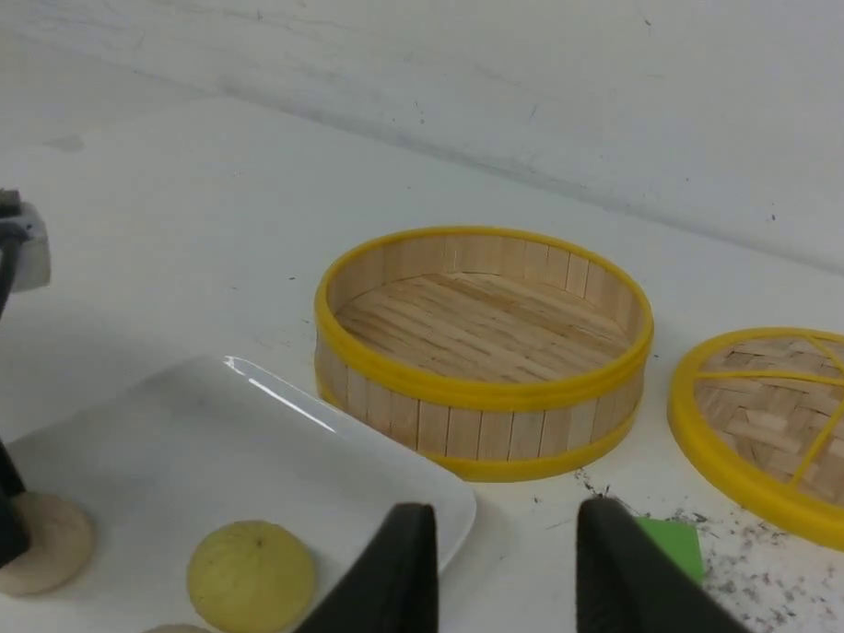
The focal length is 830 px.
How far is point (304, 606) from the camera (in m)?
0.385
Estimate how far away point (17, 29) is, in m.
1.373
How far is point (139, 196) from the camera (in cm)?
81.7
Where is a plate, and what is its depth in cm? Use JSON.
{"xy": [216, 448], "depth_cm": 49.0}
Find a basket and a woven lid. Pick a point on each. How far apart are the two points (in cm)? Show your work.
Basket: pixel (486, 323), depth ≈ 59.1 cm
Woven lid: pixel (842, 439), depth ≈ 49.8 cm
Difference in the image plane ≈ 22.1 cm
Depth difference = 59.1 − 49.8 = 9.3 cm
Distance = √(difference in the image plane² + depth difference²) = √(22.1² + 9.3²) = 24.0 cm
